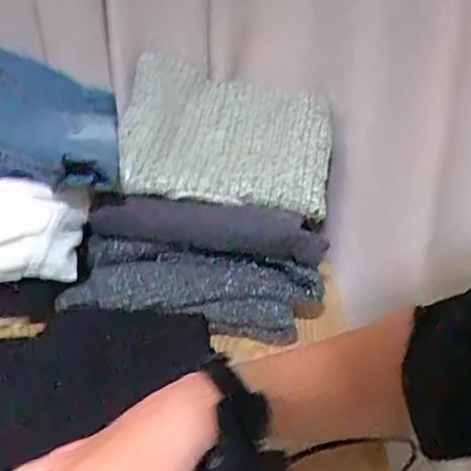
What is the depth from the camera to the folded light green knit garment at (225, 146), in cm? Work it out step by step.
Edges: (119, 121), (331, 152)
Real size across the view ~ 23.7 cm
Size in the image = sqrt((331 - 119)**2 + (152 - 121)**2) = 214 px
Focal length ~ 600 px
Distance = focal length * real size / size in the image = 600 * 23.7 / 214 = 66.4 cm
